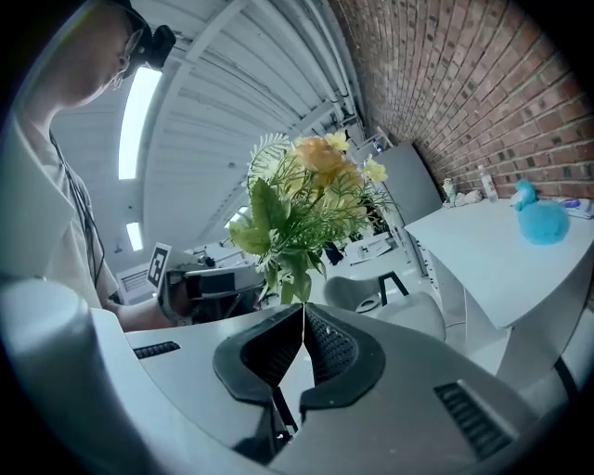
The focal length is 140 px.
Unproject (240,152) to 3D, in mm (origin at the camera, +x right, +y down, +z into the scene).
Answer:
(-1041, -1386, 2055)

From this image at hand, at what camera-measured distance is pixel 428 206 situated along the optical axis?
3.735 feet

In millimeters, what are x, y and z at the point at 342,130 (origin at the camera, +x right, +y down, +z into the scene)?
(723, -1903, 2161)

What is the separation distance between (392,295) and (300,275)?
5.697ft

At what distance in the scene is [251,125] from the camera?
166.4 centimetres

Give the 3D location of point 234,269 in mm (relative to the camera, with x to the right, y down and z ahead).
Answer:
(-73, 37, 140)

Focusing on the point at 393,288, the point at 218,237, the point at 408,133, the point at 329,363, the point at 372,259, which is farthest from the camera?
the point at 218,237

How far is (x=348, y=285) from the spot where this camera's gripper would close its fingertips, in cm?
78.1

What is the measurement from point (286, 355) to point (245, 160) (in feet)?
9.340

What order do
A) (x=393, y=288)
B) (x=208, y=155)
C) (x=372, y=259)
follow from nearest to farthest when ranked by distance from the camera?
(x=393, y=288), (x=208, y=155), (x=372, y=259)

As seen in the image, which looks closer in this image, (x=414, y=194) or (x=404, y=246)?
(x=414, y=194)

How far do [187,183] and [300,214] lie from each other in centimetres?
280.6

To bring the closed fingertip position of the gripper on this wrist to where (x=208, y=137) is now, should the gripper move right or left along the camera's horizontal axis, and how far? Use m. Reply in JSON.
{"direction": "left", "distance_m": 1.267}

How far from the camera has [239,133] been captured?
1687 mm

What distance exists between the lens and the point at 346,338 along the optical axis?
0.201 feet

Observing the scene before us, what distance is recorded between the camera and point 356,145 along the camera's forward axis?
6.400 feet

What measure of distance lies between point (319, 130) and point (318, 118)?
0.584 meters

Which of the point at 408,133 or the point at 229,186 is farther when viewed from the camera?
the point at 229,186

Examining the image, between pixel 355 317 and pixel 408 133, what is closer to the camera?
pixel 355 317

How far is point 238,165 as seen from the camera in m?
2.306

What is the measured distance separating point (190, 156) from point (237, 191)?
1354 mm

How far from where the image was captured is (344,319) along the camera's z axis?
3.07 inches

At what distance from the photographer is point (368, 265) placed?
2495 mm

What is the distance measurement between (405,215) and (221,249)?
4.991m

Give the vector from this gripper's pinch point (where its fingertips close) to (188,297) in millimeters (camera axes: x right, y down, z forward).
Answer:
(-129, 21, 27)

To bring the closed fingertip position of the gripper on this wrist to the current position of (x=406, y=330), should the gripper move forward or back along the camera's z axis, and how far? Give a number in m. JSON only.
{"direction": "back", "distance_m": 0.048}

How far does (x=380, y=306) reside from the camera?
1.316 metres
